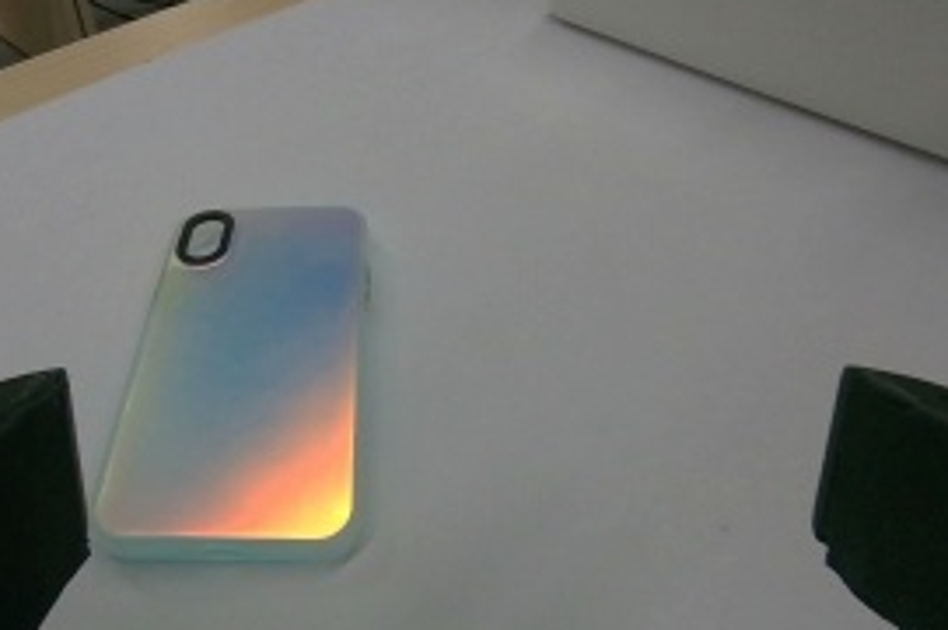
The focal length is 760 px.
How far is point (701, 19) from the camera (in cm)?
37.0
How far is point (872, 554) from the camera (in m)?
0.084
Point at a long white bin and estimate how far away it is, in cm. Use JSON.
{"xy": [855, 26], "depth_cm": 32.3}
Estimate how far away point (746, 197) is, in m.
0.321
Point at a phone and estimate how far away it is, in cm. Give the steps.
Position in the image: (243, 383)
Edges: (131, 377), (358, 389)
Span in pixels = sqrt((358 - 131)^2 + (389 - 377)^2) = 227 px
Actual span: about 7.4 cm
Depth = focal length * actual span / span in pixels = 760 * 7.4 / 227 = 24.8 cm
